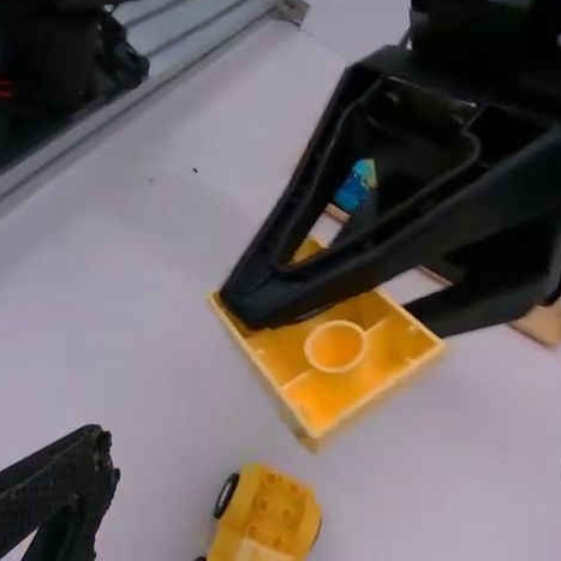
Robot, is the yellow plastic toy car seen at (267, 513) under 400 millimeters from your finger tips? Return a boolean. -> true
